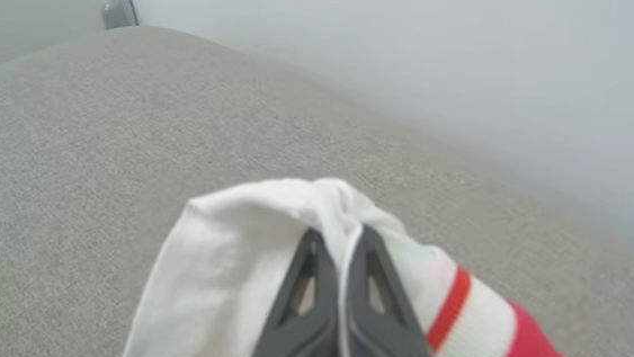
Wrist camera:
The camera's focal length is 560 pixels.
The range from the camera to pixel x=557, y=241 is 34.3 centimeters.
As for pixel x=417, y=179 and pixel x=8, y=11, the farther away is pixel x=8, y=11.
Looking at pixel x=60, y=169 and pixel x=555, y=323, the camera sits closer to pixel x=555, y=323.
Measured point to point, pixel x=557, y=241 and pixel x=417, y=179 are 10.5 centimeters apart.
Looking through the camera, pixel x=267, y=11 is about 74.4 centimeters away.
